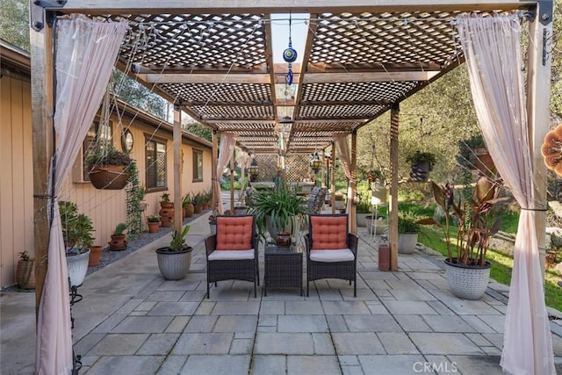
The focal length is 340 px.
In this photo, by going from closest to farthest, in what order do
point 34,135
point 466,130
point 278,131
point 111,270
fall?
point 34,135, point 111,270, point 466,130, point 278,131

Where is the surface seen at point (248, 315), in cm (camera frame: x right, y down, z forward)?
(-30, 119, 320)

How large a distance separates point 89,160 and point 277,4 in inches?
96.6

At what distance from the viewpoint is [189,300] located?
3.57m

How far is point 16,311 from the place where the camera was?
3188mm

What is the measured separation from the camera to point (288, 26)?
2.73m

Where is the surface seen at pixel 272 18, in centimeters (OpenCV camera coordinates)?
(-6, -128, 262)

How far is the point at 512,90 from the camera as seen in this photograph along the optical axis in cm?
229

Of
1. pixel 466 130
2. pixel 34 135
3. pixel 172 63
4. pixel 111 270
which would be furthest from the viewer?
pixel 466 130

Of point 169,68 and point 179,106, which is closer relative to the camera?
point 169,68

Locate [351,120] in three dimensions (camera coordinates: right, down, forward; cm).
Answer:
(133, -125, 645)

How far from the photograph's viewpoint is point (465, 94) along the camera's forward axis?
640 cm

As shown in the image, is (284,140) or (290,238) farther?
(284,140)

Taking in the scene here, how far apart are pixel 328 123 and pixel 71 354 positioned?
5.79 m

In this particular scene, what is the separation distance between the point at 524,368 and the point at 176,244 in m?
3.54

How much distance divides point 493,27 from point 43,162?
315 cm

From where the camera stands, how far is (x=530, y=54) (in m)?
2.39

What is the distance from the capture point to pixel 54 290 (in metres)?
2.15

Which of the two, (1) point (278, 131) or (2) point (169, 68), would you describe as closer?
(2) point (169, 68)

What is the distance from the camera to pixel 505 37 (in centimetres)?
230

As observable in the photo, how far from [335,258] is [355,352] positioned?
4.18 ft

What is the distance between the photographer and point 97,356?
2465 mm

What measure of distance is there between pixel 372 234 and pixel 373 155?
2.94m
